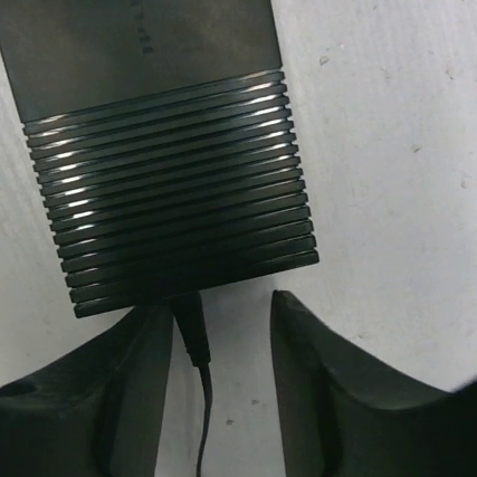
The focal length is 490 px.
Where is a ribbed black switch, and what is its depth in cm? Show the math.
Pixel: (140, 50)
Edge pixels: (28, 145), (285, 89)
Span in pixels = sqrt((285 - 28)**2 + (145 - 89)**2) = 263 px
Real span ~ 6.5 cm
Distance from the camera = focal length * real span / span in pixels = 490 * 6.5 / 263 = 12.1 cm
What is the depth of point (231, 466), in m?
0.167
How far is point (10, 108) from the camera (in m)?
0.138
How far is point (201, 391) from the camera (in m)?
0.160
